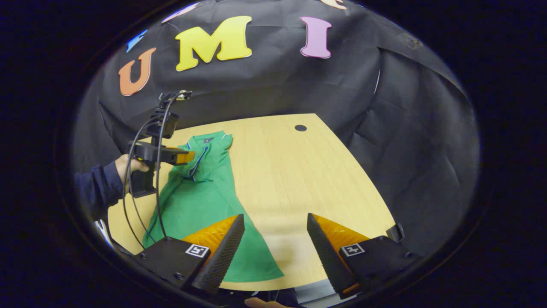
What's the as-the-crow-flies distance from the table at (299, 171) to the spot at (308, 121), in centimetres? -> about 36.7 centimetres
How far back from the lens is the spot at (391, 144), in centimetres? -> about 61.4 centimetres
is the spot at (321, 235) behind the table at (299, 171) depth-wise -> no
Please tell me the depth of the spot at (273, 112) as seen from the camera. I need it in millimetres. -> about 677 millimetres
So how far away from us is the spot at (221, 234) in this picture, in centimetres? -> about 9.6 centimetres
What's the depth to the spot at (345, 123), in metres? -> about 0.764 metres
